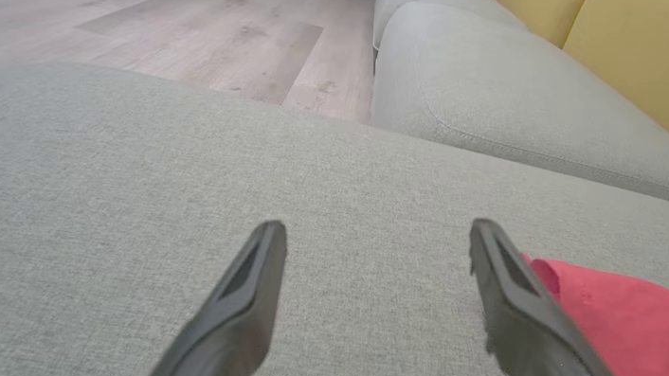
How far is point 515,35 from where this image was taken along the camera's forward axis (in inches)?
51.26

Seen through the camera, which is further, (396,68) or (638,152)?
(396,68)

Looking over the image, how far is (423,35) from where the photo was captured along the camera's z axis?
1.09m

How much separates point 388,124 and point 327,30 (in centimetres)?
165.9

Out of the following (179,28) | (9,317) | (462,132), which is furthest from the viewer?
(179,28)

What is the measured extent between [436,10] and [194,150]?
1207 millimetres

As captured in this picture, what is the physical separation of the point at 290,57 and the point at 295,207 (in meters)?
1.61

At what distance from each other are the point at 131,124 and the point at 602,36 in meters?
1.41

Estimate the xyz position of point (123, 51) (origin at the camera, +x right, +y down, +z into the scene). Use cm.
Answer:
(-65.1, -42.4, 149.8)

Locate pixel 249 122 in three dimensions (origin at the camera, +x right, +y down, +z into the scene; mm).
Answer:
(-74, -57, 418)

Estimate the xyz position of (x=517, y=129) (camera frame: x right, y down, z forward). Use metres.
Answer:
(0.270, -0.087, 0.665)

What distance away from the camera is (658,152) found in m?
0.70

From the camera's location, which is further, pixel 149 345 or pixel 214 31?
pixel 214 31

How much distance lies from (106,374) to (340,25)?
98.78 inches

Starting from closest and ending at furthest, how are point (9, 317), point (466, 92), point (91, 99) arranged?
point (9, 317) → point (91, 99) → point (466, 92)

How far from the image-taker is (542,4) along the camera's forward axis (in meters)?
1.82

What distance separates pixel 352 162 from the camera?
0.38 metres

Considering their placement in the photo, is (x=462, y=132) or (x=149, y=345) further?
(x=462, y=132)

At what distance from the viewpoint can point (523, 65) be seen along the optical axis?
3.115 feet

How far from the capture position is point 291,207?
309mm

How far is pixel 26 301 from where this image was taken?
0.21m

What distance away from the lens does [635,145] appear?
69.9cm

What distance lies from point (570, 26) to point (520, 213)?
1554 mm
